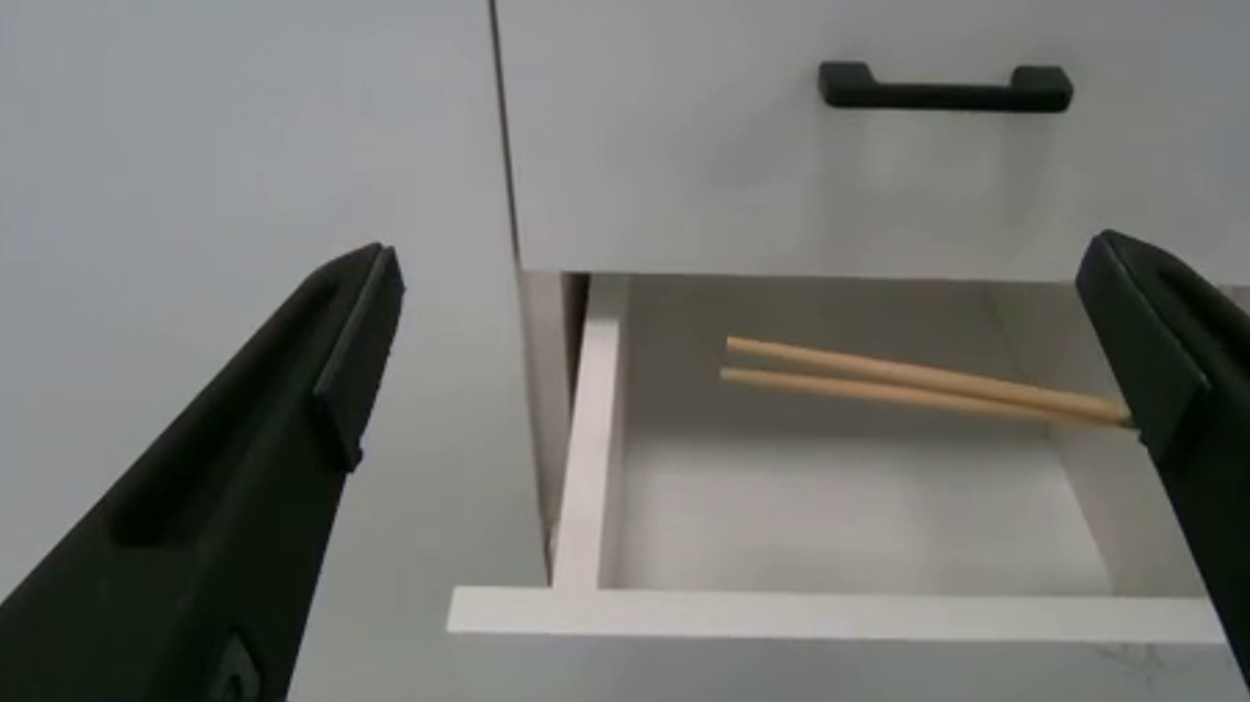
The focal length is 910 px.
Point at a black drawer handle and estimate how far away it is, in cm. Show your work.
Location: (1035, 95)
Edge pixels: (819, 84), (1070, 91)
Span in the image = √((1070 - 819)² + (91 - 84)²) = 251 px
Actual span ≈ 10.2 cm
Distance = focal length · actual span / span in the image = 910 · 10.2 / 251 = 37.0 cm
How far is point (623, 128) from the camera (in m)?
0.39
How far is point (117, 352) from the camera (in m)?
0.46
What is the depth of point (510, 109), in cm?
38.2
